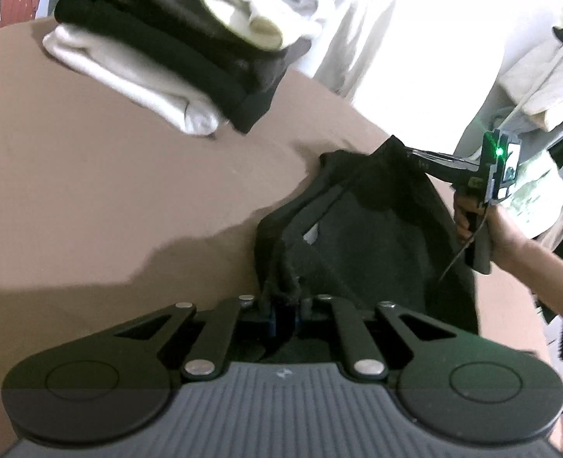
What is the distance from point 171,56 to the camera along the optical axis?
0.725ft

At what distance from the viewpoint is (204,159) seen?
0.859ft

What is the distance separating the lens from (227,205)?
0.240 meters

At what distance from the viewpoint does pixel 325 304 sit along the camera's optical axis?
101 millimetres

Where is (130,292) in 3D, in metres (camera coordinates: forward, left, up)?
(0.151, 0.089, -0.038)

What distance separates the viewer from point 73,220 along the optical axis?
0.153 meters

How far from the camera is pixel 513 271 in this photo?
0.953 ft

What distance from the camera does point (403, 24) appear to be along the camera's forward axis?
0.639 metres

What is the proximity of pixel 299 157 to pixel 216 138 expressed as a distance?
0.115 m

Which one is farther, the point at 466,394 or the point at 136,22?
the point at 136,22

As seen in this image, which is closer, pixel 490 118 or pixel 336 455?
pixel 336 455

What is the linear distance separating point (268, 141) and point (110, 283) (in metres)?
0.254

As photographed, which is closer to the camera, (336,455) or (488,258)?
(336,455)

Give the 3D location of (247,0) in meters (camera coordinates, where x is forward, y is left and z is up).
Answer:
(0.203, 0.032, 0.209)

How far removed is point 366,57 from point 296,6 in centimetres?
60.6

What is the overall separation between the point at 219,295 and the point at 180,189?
9.3 centimetres

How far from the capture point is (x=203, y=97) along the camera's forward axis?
255mm

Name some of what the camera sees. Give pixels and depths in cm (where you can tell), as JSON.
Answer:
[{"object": "brown table", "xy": [86, 179], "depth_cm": 17.6}, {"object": "black garment", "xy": [375, 225]}]
